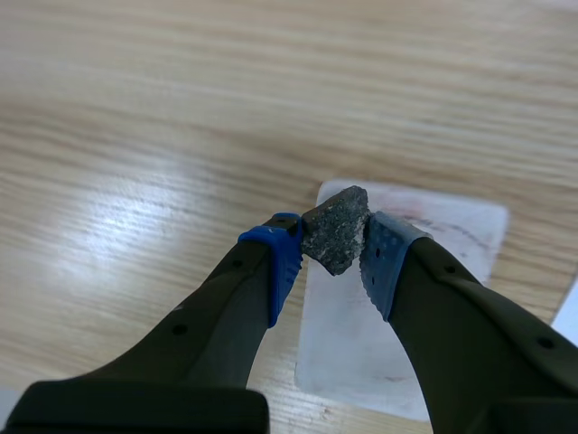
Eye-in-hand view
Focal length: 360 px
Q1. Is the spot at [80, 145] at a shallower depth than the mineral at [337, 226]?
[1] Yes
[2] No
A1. [2] No

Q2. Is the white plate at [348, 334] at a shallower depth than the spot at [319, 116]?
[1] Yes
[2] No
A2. [2] No

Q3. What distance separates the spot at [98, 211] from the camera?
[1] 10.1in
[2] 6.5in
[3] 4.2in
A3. [2] 6.5in

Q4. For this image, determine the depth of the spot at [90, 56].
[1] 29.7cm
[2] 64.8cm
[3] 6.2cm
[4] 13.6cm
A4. [4] 13.6cm

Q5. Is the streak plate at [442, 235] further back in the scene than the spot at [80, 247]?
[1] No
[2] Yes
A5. [1] No

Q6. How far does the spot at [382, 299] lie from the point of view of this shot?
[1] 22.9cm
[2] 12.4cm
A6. [2] 12.4cm

